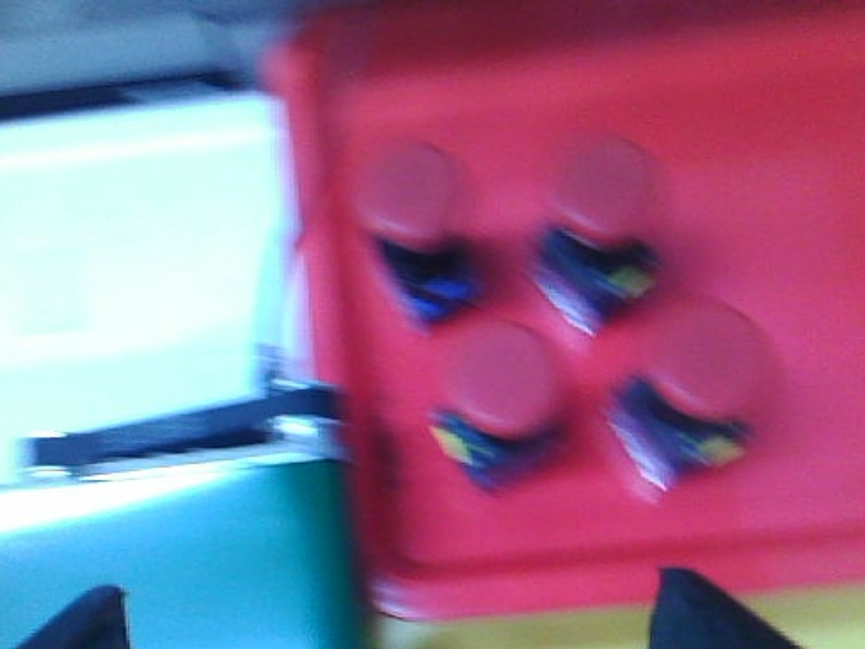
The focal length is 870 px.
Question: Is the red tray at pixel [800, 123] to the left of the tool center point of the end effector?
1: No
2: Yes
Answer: 1: No

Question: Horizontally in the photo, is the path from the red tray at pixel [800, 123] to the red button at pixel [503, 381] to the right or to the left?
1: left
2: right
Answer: 1: left

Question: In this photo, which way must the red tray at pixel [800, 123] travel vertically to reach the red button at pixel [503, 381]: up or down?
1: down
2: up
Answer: 1: down

